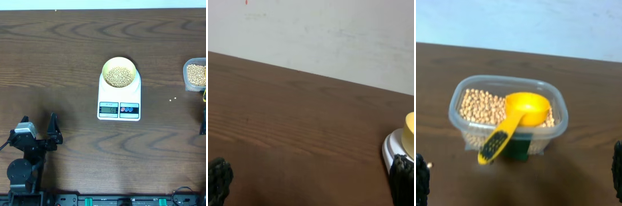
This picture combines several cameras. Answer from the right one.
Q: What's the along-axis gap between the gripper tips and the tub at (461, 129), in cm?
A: About 11.5 centimeters along the axis.
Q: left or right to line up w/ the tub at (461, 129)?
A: Easy: left.
